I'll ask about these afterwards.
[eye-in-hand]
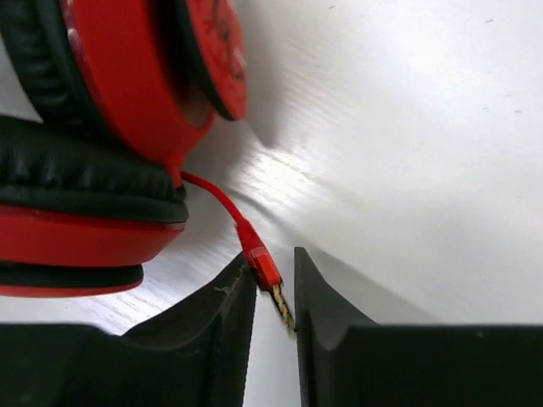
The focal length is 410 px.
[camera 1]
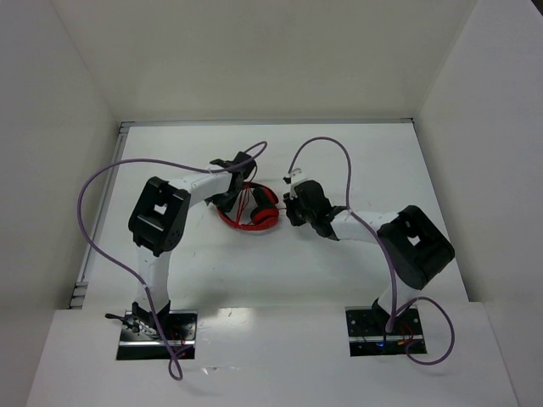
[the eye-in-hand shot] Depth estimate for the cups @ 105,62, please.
Approx. 101 mm
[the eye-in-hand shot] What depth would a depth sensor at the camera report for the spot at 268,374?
Approx. 179 mm
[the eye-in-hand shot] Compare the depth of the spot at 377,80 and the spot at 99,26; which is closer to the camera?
The spot at 99,26
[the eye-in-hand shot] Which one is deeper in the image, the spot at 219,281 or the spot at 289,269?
The spot at 289,269
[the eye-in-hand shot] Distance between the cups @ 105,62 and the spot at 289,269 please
Approx. 111 mm
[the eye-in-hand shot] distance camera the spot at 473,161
Approx. 168 mm
